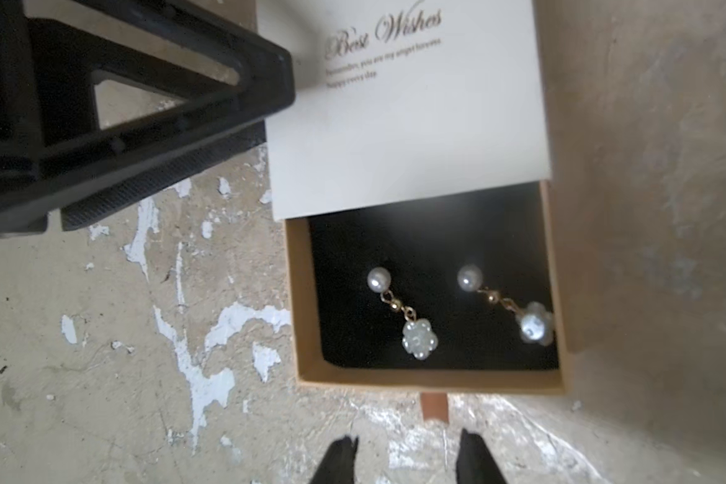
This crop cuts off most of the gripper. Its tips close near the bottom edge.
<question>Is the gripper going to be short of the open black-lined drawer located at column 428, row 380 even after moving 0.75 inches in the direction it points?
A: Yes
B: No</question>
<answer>A</answer>
